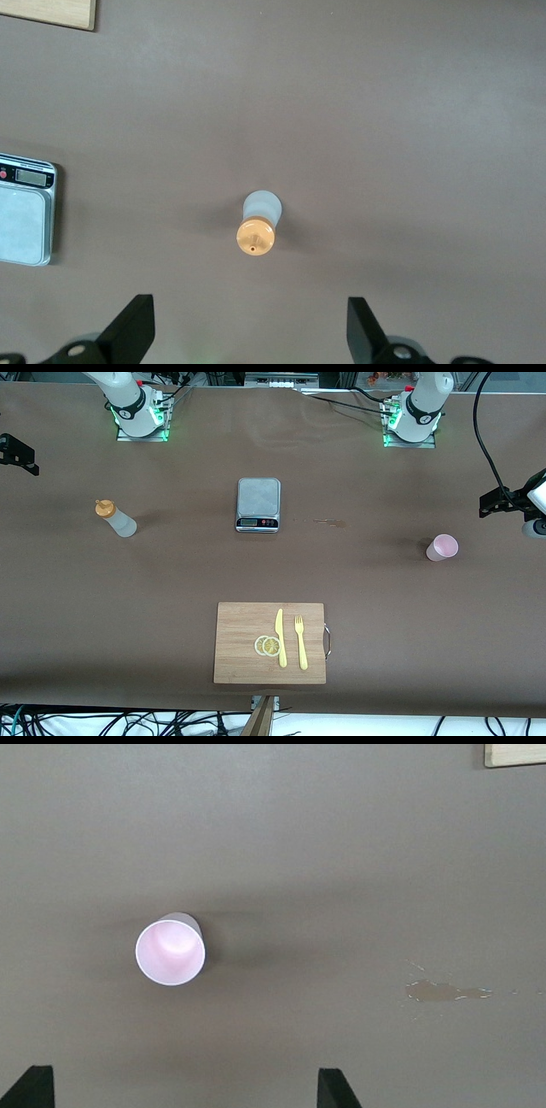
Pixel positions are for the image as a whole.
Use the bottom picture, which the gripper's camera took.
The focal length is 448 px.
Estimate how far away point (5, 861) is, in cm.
55.3
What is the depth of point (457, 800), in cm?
52.7
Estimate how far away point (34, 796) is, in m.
0.533
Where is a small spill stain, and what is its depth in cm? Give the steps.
Location: (443, 992)
Edge pixels: (406, 990), (489, 990)
Apparent span = 489 - 406 = 83 px
Actual span ≈ 10.9 cm
Distance = focal length · actual span / apparent span = 448 · 10.9 / 83 = 58.8 cm
